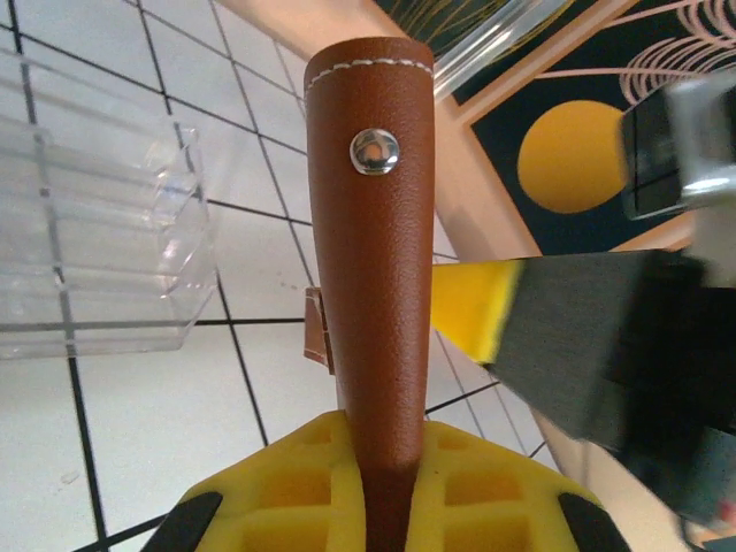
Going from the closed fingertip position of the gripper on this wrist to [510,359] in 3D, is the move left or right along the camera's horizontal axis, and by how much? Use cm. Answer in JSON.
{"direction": "right", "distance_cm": 4.1}

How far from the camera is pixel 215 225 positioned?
33.6 centimetres

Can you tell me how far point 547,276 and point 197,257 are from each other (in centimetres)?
24.2

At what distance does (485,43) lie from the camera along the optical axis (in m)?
0.778

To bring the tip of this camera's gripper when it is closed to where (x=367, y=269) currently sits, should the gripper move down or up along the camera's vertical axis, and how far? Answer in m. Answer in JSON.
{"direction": "up", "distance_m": 0.035}

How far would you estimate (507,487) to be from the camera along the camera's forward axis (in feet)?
0.214

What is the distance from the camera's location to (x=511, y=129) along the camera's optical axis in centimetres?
77.2

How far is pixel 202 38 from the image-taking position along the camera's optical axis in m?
0.452

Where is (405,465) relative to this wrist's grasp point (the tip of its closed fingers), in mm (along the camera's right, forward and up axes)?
(5, -25, 6)

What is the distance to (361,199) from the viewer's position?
0.216 feet

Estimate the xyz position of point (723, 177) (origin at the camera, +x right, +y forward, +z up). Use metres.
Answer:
(0.111, 0.140, 0.031)

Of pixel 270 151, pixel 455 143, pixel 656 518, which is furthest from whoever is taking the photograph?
pixel 455 143

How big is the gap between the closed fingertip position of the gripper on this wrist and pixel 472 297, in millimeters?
64

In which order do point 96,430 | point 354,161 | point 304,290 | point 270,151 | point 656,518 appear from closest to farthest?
point 354,161 < point 96,430 < point 304,290 < point 270,151 < point 656,518

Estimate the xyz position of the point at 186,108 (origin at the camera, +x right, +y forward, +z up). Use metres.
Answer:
(-0.149, 0.377, 0.142)

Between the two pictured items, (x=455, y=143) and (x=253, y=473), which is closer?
(x=253, y=473)

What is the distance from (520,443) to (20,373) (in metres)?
0.544

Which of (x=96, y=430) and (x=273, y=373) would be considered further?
(x=273, y=373)

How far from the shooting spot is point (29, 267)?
217 mm

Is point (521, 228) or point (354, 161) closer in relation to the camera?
point (354, 161)

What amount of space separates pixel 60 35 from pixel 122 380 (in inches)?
9.71

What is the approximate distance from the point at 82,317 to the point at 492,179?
0.690 metres

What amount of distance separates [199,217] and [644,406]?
290 mm

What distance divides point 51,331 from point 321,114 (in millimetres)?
207

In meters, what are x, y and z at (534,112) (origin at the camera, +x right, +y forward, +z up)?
(0.280, 0.753, 0.277)

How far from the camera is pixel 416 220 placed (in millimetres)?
67

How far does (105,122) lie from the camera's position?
300 millimetres
